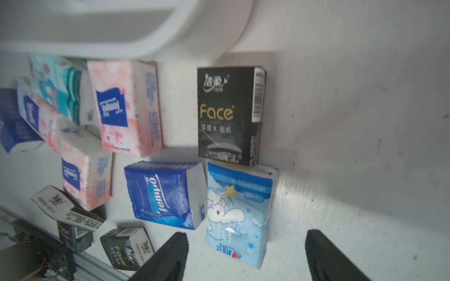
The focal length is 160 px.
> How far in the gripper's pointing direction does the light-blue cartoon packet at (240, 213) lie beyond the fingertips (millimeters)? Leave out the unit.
25
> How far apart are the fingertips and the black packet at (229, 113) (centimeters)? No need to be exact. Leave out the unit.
7
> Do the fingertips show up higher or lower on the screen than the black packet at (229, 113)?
lower
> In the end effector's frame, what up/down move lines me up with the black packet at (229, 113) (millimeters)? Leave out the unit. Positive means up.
57
